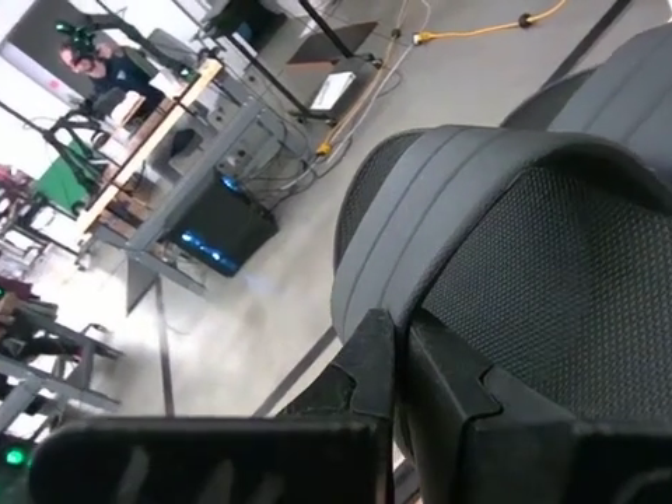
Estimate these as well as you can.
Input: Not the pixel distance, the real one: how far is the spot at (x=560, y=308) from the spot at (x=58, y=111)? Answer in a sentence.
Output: The 3D distance between the spot at (x=560, y=308) and the spot at (x=58, y=111) comes to 3.698 metres.
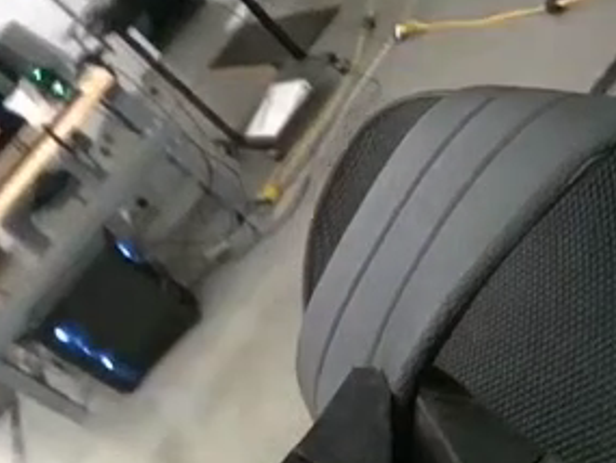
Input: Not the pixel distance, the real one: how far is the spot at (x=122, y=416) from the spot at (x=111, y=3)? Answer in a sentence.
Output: The 3D distance between the spot at (x=122, y=416) and the spot at (x=111, y=3) comes to 1.639 metres.
